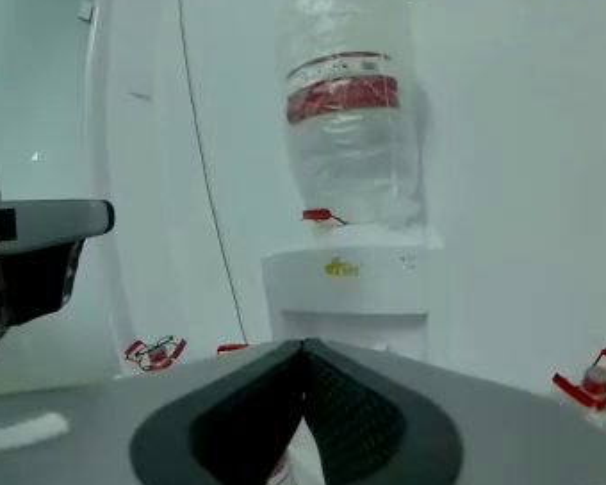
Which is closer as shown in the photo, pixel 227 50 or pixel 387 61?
pixel 387 61

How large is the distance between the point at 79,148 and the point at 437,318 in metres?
1.10

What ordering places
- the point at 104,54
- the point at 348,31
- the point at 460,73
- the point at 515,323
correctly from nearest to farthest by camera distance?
the point at 348,31
the point at 460,73
the point at 515,323
the point at 104,54

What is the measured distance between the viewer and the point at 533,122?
0.47 meters

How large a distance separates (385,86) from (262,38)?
1.745ft

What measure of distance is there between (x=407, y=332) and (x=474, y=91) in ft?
1.82

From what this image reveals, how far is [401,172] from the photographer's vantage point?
42.9 centimetres

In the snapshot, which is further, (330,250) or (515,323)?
(515,323)

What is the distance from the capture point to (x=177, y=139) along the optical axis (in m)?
0.89

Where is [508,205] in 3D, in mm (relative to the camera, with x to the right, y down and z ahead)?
(476, -72, 530)

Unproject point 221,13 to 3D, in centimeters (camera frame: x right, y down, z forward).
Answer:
(-29.0, -79.4, 72.0)

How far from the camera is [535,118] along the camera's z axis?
0.46 meters

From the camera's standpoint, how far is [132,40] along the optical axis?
0.79 metres

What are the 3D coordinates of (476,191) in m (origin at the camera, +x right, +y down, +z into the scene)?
(0.406, -0.109, 0.555)

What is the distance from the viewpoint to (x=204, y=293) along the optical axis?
3.140 ft

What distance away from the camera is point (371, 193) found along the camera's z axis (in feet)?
1.41

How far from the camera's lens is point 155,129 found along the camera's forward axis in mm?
932

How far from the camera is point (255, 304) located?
867 millimetres

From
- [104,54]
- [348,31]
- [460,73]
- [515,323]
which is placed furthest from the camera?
[104,54]

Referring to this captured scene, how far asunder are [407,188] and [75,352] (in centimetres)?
104.6

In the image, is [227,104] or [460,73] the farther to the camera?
[227,104]

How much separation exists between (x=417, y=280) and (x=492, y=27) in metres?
0.64

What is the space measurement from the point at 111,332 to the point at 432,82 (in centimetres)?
122.3
